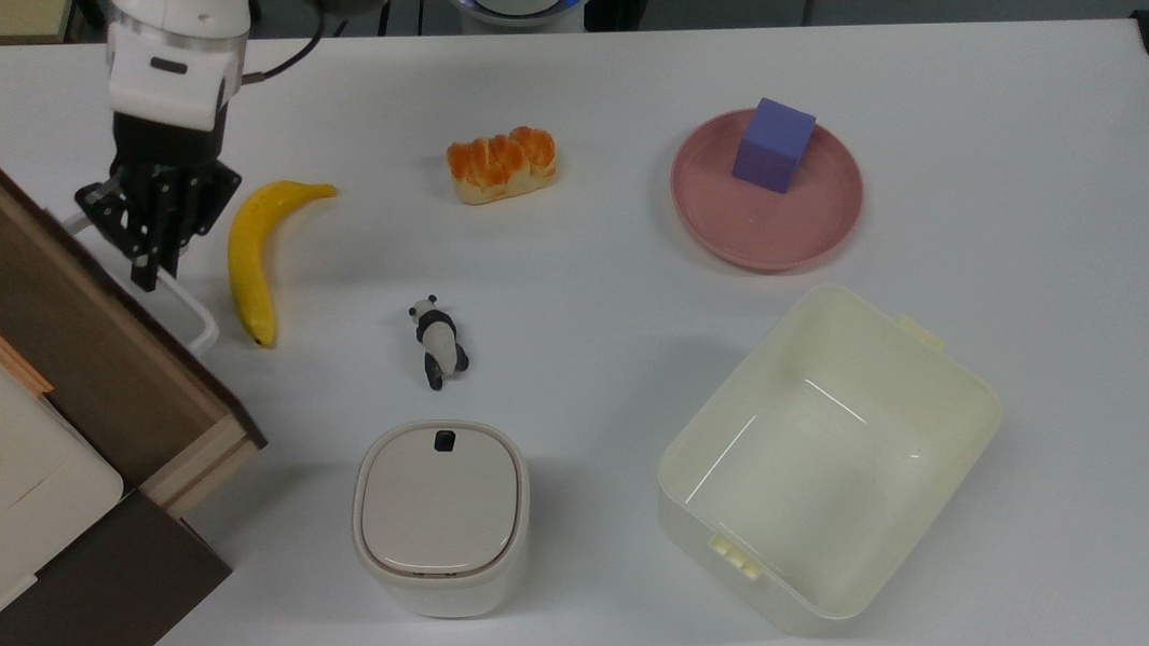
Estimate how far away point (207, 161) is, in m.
0.699
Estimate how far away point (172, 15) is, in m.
0.611
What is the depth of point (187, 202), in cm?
73.6
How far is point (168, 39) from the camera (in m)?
0.620
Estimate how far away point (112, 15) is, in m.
0.626
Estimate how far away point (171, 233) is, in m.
0.759
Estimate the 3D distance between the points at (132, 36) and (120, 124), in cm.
8.0
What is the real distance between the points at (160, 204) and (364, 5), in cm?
21.1
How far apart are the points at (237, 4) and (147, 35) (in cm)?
6.1
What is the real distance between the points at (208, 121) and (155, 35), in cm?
6.4
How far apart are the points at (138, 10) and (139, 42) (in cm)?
2.3
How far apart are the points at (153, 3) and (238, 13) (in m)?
0.053
